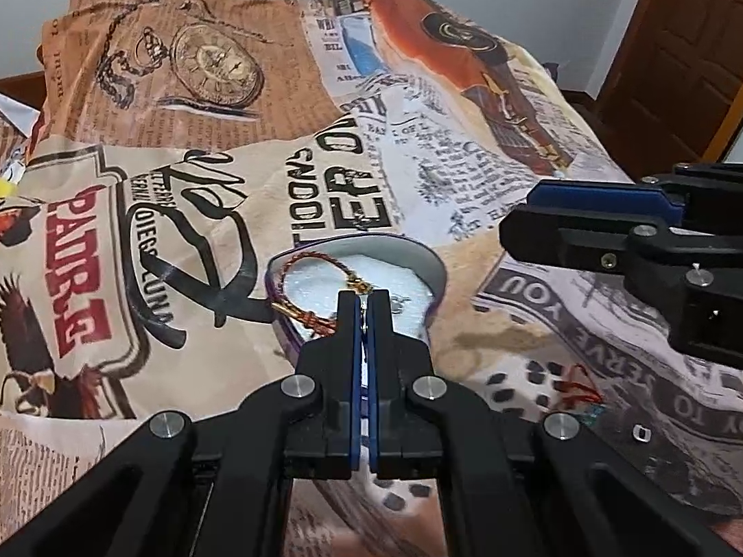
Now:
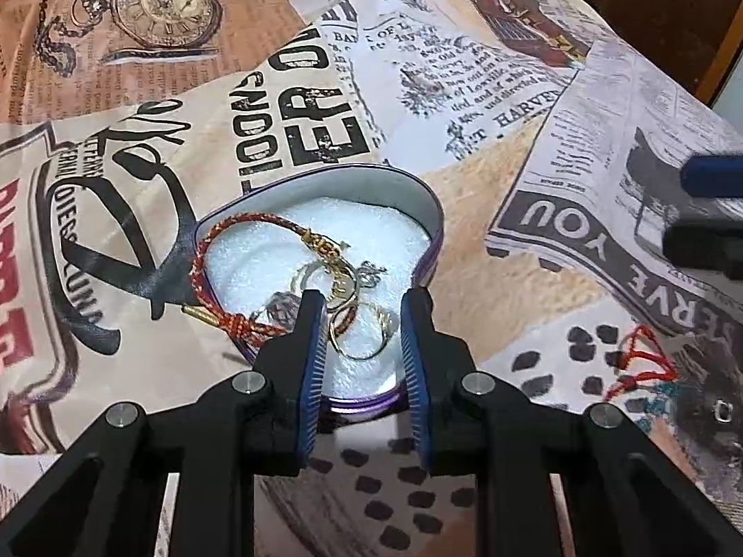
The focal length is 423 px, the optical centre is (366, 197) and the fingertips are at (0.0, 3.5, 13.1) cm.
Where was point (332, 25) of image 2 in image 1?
[366, 117]
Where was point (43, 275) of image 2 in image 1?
[121, 276]
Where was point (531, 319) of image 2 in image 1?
[501, 353]
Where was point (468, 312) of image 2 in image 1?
[456, 348]
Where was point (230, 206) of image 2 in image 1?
[294, 251]
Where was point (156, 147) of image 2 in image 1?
[218, 193]
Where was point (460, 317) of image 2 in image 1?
[450, 352]
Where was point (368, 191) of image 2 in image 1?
[392, 255]
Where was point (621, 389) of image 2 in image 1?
[562, 405]
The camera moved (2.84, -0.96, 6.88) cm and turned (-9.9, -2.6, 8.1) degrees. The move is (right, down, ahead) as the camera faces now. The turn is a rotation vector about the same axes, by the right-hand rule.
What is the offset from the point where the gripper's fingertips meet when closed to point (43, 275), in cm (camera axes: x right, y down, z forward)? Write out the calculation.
Same point in image 1: (121, 276)
Lens distortion: too large to triangulate
Depth by eye ≈ 15.5 cm
Right of the camera ≈ -15.4 cm
Down from the camera ≈ 3.7 cm
Offset = (right, down, depth) - fingertips = (-15.4, 3.7, 15.5) - (0.0, 3.5, 13.1) = (-15.4, 0.2, 2.4) cm
Between the fingers? no
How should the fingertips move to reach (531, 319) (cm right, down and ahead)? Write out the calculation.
Same point in image 1: (501, 353)
Lens distortion: too large to triangulate
Depth by eye ≈ 14.1 cm
Right of the camera ≈ 6.0 cm
Down from the camera ≈ 4.4 cm
Offset = (right, down, depth) - fingertips = (6.0, 4.4, 14.1) - (0.0, 3.5, 13.1) = (6.0, 0.9, 1.0) cm
Between the fingers? no
